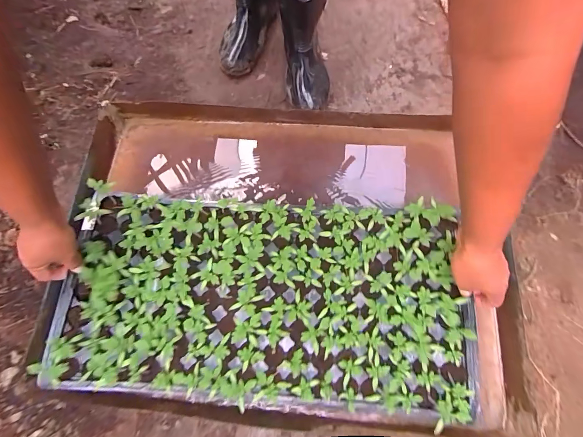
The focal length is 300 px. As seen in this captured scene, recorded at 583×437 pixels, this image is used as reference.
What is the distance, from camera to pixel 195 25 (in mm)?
688

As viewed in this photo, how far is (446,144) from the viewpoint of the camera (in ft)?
1.81

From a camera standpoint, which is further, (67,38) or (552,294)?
(67,38)

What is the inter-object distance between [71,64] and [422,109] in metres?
0.77

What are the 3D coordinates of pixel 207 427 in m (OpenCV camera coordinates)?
(-0.125, 0.311, 0.471)

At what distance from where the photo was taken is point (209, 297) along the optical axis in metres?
0.49

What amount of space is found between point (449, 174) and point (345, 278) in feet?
0.98

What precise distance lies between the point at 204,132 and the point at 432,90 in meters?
0.47

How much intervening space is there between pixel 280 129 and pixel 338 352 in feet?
1.31

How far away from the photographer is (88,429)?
469 millimetres

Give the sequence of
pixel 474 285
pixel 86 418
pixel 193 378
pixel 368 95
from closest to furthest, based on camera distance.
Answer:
pixel 474 285
pixel 193 378
pixel 86 418
pixel 368 95

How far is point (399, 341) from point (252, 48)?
60.4 centimetres

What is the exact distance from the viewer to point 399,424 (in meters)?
0.43

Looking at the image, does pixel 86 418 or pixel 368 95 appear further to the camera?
pixel 368 95

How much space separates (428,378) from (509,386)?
0.14 meters

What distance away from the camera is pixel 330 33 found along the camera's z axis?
2.165 feet

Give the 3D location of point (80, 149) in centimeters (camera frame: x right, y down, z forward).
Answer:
(-42.7, -14.2, 61.9)

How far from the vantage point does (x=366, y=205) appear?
0.55 metres

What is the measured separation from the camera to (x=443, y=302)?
387 mm

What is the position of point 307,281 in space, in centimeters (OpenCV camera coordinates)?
(2.3, 8.8, 43.8)

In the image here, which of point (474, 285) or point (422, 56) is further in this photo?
point (422, 56)

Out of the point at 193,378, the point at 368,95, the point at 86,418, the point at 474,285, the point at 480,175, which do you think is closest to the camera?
the point at 480,175

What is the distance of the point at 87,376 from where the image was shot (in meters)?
0.41
